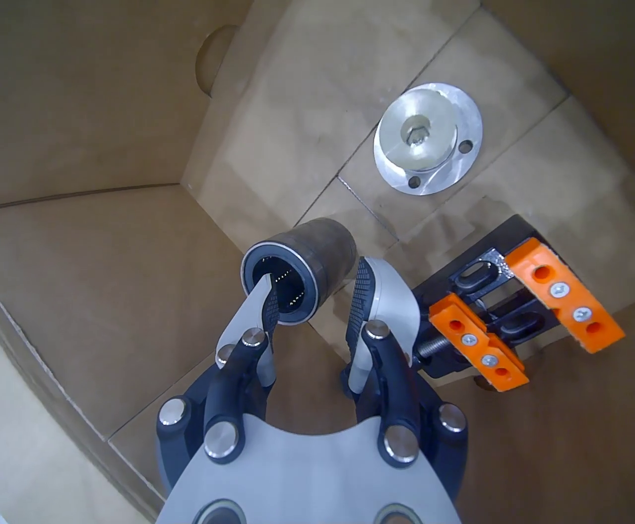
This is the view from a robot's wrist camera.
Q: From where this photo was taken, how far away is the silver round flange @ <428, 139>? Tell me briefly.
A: Close to 12.8cm.
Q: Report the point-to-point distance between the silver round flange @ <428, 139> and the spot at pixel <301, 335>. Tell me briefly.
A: Straight line: 17.2cm.
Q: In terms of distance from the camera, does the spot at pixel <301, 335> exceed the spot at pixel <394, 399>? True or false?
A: True.
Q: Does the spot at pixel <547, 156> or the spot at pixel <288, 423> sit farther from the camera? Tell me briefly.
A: The spot at pixel <288, 423>, by depth.
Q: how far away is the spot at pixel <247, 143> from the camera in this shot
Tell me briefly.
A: Somewhere near 18.3cm.
